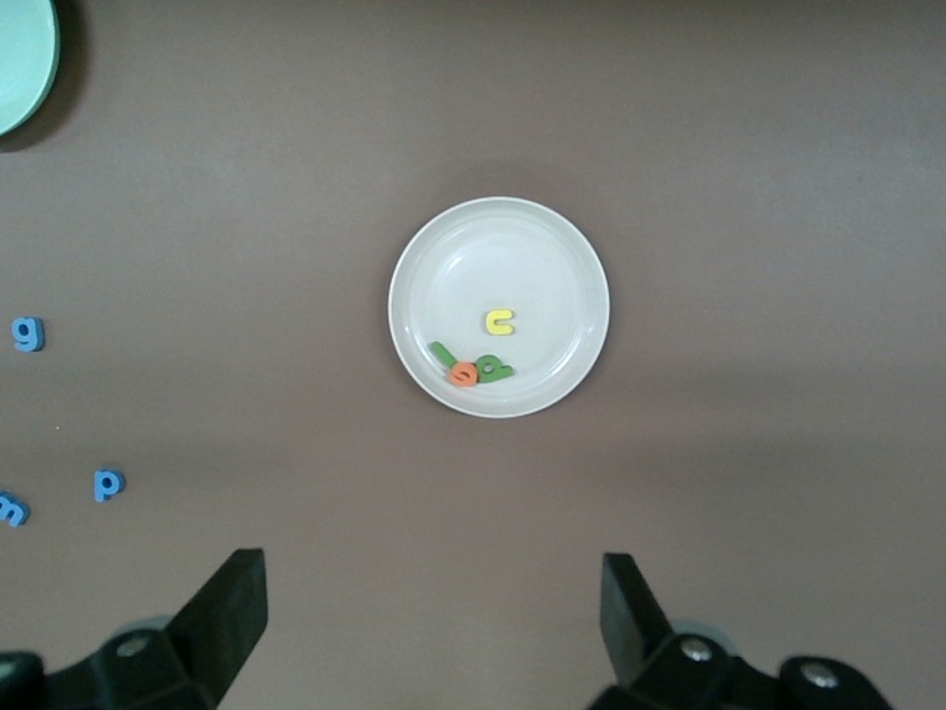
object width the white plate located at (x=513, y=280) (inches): 8
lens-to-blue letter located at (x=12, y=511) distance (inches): 23
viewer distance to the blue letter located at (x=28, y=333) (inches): 22
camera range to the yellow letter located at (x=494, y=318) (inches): 21
